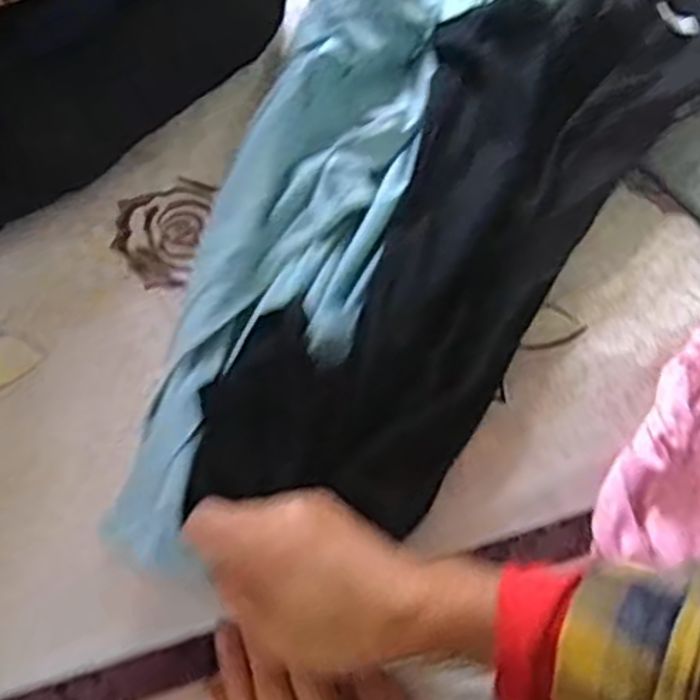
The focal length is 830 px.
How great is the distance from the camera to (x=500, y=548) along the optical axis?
18.78 inches

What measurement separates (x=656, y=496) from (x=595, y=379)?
8.1cm

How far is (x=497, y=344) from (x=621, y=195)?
0.177 meters

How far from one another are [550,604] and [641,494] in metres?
0.147

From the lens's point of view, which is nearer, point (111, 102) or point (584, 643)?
point (584, 643)

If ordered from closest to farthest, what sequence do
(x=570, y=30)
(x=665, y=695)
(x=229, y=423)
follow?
(x=665, y=695)
(x=229, y=423)
(x=570, y=30)

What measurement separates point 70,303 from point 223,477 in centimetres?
19.9

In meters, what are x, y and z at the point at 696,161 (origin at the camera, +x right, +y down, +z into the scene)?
(0.258, -0.141, 0.590)

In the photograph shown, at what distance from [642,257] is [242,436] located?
302mm

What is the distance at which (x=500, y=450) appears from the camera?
49.5cm

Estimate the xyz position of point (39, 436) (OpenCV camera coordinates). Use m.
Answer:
(-0.181, 0.049, 0.518)

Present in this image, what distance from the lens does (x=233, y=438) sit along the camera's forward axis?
448 millimetres

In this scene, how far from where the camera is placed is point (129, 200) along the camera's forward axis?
2.001 ft

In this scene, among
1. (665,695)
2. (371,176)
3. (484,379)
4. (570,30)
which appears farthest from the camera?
(570,30)

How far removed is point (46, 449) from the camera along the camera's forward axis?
51.4 cm

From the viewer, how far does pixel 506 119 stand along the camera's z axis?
577 millimetres

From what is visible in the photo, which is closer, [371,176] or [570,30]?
[371,176]

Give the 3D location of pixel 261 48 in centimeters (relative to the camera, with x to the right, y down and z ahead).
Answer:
(-6.7, -23.7, 65.0)

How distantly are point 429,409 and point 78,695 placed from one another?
0.238 metres

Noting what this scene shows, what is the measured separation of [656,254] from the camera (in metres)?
0.561

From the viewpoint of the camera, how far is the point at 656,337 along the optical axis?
1.738 feet

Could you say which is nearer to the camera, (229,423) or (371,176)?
(229,423)

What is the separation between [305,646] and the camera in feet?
1.212
